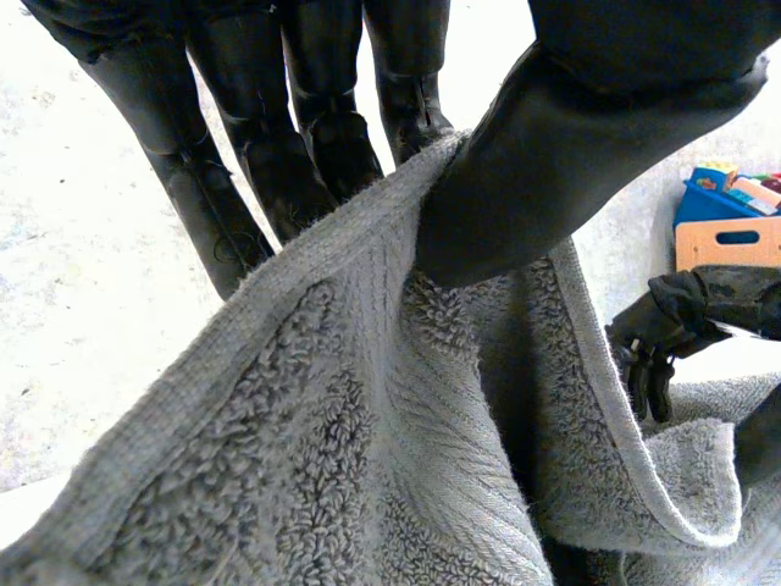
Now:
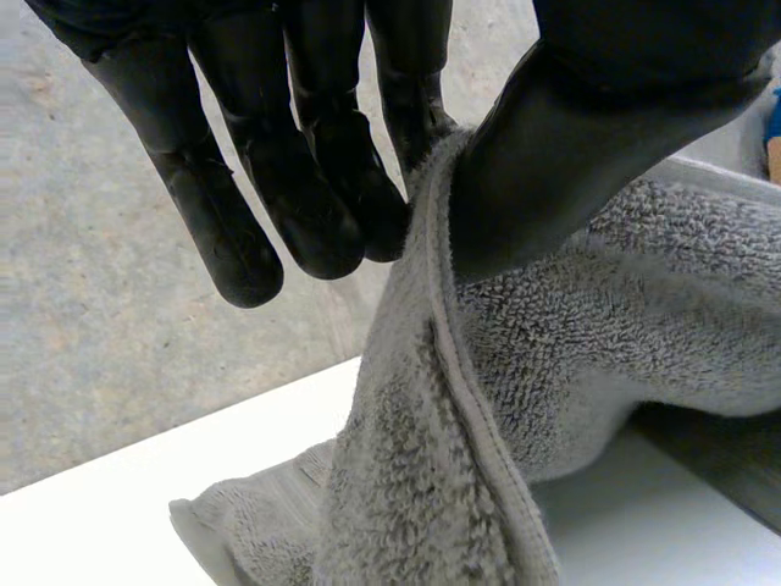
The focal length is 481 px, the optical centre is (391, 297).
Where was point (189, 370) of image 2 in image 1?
[51, 421]
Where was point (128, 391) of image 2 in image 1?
out of view
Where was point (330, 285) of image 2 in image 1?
hidden
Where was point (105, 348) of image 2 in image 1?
out of view
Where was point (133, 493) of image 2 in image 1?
out of view
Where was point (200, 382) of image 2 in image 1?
[63, 435]
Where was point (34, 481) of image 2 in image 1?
out of view
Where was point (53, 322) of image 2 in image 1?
out of view
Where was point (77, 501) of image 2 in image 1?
out of view
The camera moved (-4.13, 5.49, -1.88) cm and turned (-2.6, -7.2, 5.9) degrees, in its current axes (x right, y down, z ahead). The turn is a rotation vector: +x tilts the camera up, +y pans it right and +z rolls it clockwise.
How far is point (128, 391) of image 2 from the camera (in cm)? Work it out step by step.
Match in image 1: out of view, so can't triangulate
Depth ≈ 55.5 cm
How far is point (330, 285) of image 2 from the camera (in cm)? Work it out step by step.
Match in image 1: hidden, so can't triangulate
Depth ≈ 66.7 cm
